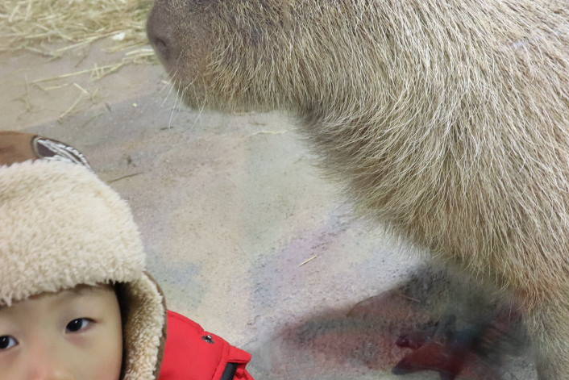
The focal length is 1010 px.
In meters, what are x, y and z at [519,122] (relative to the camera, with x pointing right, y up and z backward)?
(0.35, 0.10, -1.49)

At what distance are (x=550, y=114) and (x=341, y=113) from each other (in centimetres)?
33

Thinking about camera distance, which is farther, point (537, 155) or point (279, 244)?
point (279, 244)

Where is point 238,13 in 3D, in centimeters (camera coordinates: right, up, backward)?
(-7, 27, -159)

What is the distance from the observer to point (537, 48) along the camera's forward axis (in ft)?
4.93

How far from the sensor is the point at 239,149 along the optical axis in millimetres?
2374

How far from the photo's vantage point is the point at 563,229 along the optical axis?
1499mm

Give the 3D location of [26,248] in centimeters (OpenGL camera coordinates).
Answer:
(-23, -5, -92)

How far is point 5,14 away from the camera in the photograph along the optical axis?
8.18 ft

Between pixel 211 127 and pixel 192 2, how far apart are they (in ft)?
2.53

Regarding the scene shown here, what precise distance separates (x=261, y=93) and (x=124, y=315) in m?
0.66

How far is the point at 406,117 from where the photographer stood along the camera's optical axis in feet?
5.13

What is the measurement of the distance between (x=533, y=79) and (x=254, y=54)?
0.43m

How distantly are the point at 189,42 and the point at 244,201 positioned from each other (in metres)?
0.65

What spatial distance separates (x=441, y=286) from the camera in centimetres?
183

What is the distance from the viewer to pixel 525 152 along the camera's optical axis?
4.90 ft

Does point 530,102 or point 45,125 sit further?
point 45,125

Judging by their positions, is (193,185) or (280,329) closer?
(280,329)

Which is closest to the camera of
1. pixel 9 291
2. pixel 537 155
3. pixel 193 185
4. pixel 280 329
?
pixel 9 291

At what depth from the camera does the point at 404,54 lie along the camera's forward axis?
1.53m

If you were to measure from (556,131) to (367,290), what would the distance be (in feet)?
2.00

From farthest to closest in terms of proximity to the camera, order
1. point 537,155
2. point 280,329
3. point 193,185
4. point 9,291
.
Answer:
point 193,185 > point 280,329 > point 537,155 > point 9,291

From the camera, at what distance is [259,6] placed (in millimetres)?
1575
